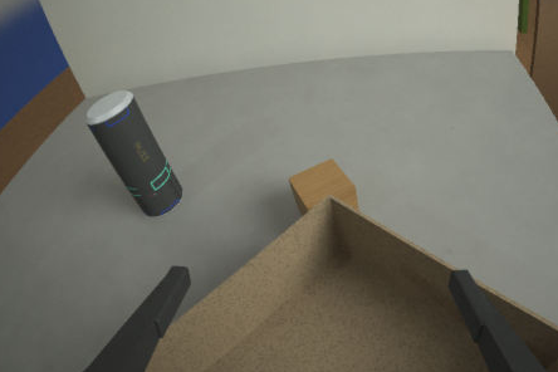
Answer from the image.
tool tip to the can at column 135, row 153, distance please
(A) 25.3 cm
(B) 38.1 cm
(A) 25.3 cm
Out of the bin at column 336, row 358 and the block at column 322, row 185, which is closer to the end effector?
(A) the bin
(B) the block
(A) the bin
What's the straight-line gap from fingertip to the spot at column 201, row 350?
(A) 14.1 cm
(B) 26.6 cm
(A) 14.1 cm
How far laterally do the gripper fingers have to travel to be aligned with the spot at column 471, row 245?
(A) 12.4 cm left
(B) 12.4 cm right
(B) 12.4 cm right
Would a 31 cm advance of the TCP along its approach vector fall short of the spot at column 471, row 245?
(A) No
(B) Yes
(A) No
